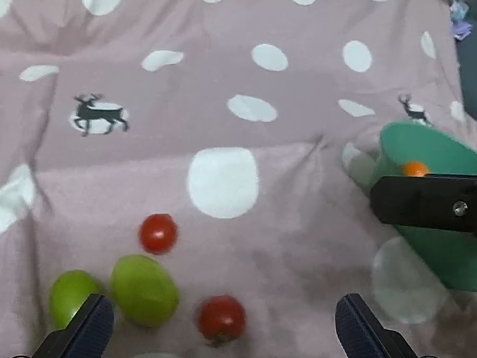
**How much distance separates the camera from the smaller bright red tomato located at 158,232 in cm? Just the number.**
22.6

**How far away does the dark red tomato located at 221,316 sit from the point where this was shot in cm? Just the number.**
18.3

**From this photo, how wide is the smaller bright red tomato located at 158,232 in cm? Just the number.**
2.7

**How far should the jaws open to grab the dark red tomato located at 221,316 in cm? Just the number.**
2.9

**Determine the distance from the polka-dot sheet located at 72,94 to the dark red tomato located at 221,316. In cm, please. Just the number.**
35.0

